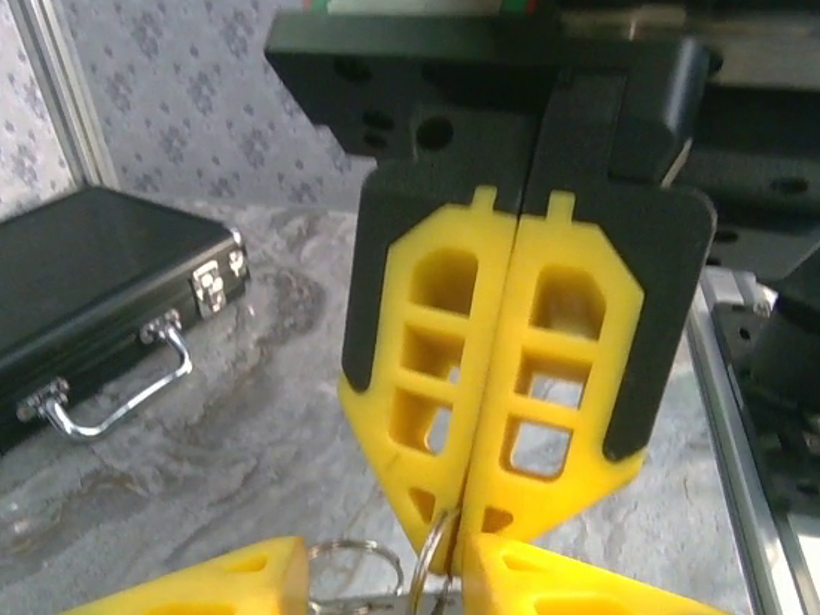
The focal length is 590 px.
Which way, and how far, should the hand shift sideways to be centered on the black case at 43,298? In cm, please. No need to be exact.
23 to the left
By how much should the gripper move forward to bring its tips level with the black case at 43,298? In cm, please. No need to be exact. Leave out the unit.
30
